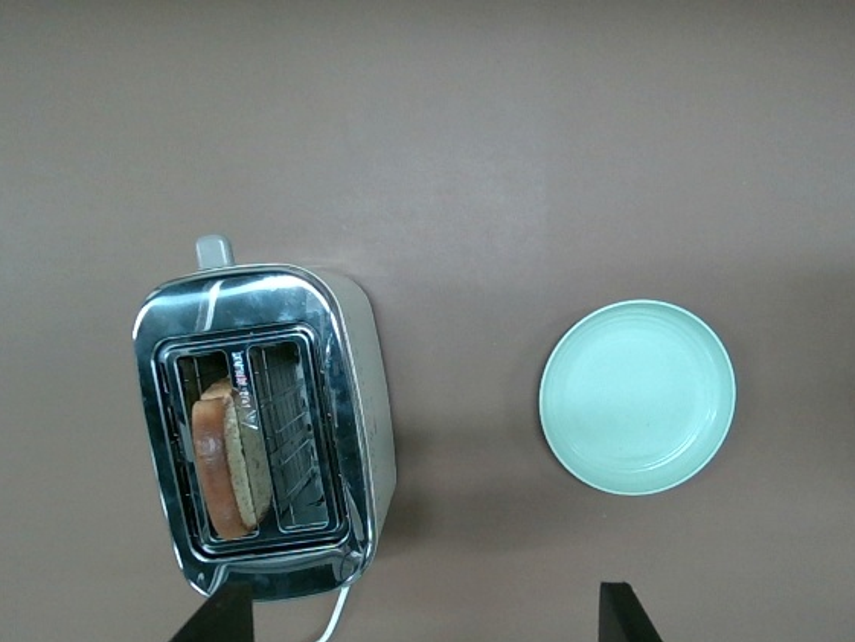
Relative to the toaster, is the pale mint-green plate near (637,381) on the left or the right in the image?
right
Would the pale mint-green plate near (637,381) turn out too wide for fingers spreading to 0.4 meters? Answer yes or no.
no
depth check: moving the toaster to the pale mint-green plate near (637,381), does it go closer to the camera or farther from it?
farther
